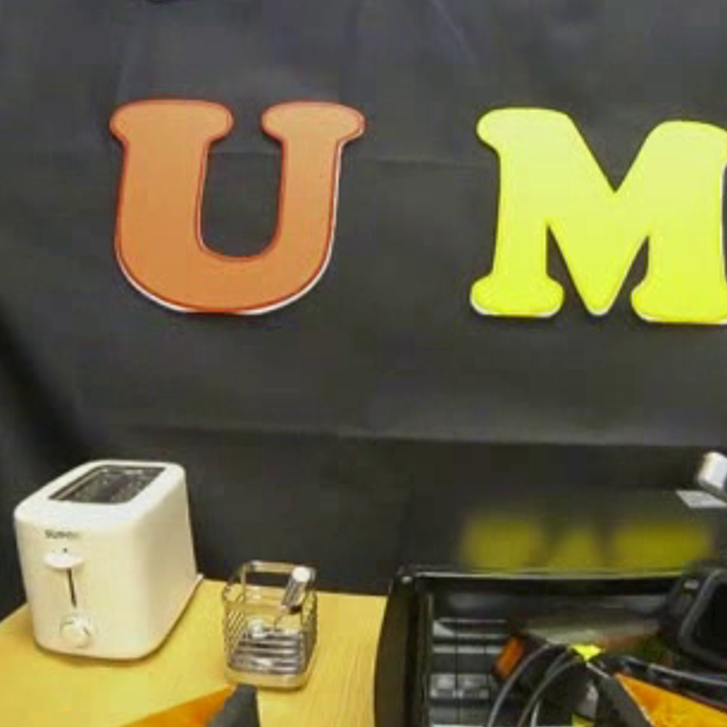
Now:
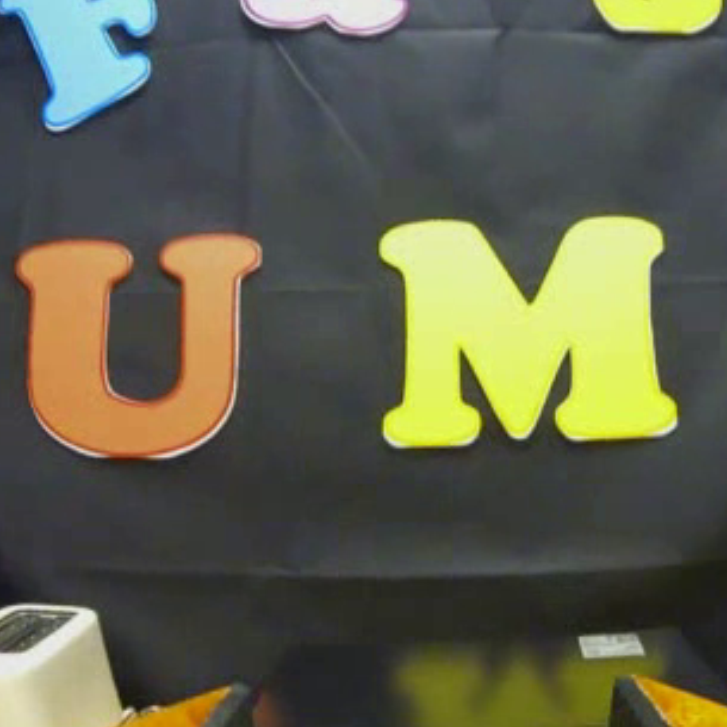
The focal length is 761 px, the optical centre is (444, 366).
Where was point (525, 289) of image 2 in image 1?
[611, 178]
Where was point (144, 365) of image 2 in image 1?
[239, 223]
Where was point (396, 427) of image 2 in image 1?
[484, 296]
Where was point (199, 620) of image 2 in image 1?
[272, 479]
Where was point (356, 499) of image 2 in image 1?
[437, 364]
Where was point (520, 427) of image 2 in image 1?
[599, 304]
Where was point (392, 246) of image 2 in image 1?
[489, 127]
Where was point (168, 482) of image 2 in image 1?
[253, 339]
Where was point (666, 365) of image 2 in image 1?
out of view
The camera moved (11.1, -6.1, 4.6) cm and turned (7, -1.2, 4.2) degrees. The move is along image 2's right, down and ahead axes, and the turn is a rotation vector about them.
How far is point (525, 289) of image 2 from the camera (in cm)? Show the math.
In image 1: (611, 178)
Lens distortion: too large to triangulate
Depth ~ 83.2 cm
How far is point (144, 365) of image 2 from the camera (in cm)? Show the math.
In image 1: (239, 223)
Lens distortion: too large to triangulate
Depth ~ 81.0 cm
